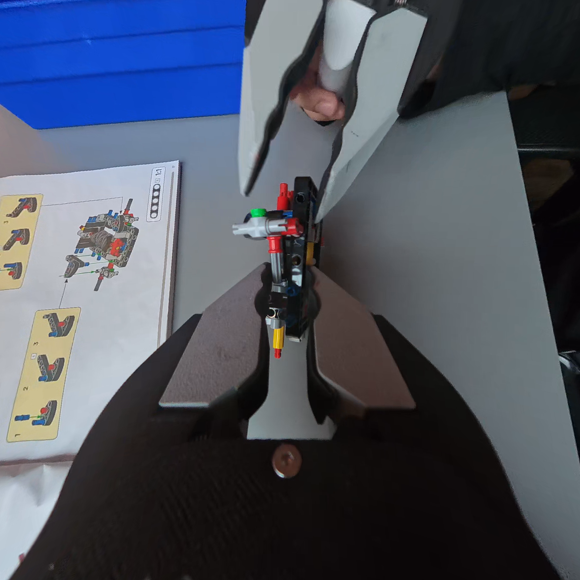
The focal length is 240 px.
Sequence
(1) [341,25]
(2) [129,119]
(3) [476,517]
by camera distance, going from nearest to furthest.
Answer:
(3) [476,517], (1) [341,25], (2) [129,119]

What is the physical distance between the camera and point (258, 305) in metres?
0.102

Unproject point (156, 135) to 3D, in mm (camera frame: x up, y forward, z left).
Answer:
(168, 266, 145)

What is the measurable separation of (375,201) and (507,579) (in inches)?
9.13

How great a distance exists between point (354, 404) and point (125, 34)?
0.304 m

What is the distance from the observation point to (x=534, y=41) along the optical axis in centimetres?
20.8

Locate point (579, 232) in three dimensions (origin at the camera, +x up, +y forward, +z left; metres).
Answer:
(0.062, 0.267, -0.316)

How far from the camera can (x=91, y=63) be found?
8.45 inches

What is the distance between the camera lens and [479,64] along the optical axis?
0.719 ft

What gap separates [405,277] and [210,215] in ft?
0.608

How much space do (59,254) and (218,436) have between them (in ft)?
0.884

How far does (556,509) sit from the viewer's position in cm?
15.4

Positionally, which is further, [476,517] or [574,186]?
[574,186]

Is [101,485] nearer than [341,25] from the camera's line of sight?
Yes

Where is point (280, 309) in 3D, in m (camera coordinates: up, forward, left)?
(-0.011, 0.135, 0.005)

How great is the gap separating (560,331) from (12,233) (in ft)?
1.688

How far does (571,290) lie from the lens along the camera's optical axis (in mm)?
225

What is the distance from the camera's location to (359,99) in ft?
0.384

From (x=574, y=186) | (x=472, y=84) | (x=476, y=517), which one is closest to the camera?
(x=476, y=517)

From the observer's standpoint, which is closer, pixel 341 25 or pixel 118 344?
pixel 341 25

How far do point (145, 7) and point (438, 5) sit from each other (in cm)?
20.0

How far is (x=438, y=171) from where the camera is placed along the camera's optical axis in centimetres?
23.1

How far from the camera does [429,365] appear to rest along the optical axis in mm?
75
